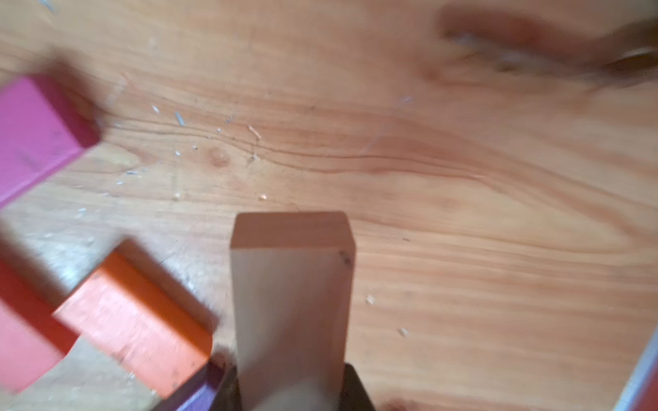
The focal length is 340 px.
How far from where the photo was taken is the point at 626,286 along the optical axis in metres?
0.210

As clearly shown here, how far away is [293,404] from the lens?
8.2 cm

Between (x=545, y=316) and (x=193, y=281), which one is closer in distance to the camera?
(x=193, y=281)

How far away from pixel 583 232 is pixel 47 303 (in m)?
0.266

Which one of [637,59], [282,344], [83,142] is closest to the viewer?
[282,344]

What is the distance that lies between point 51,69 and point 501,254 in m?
0.219

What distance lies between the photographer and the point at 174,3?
0.391 ft

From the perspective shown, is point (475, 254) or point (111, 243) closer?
point (111, 243)

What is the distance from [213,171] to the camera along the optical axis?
14.1 centimetres

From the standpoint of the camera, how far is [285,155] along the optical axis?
146 millimetres

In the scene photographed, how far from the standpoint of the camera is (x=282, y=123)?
0.141 meters

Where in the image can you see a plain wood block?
[292,306]

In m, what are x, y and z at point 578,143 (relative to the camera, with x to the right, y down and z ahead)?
(0.119, -0.028, 0.176)

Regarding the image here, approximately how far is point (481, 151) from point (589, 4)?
0.234ft

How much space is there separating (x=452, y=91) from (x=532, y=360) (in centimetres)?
15.7

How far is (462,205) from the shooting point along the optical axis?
0.172m

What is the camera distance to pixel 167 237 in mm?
145

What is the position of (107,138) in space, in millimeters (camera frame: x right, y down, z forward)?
(-91, -26, 127)
